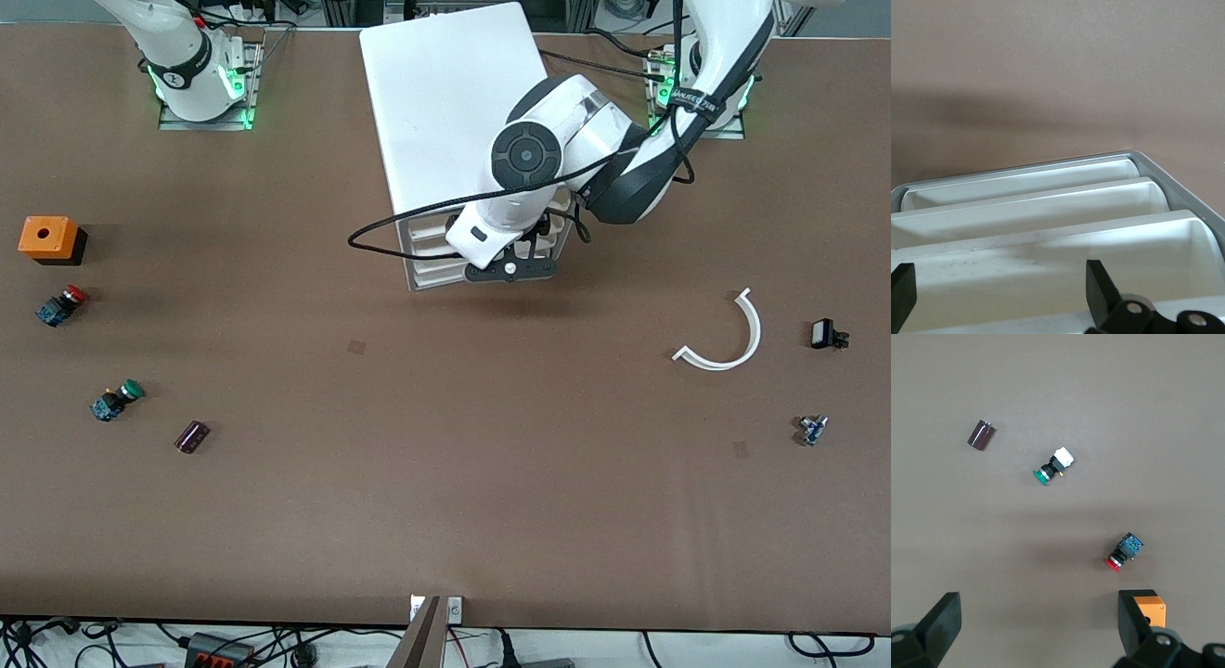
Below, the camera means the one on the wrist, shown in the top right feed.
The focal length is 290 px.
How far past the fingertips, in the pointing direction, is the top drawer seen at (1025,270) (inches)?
Roughly 0.9 in
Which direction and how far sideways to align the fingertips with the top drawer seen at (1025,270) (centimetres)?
Right by 1.4 cm
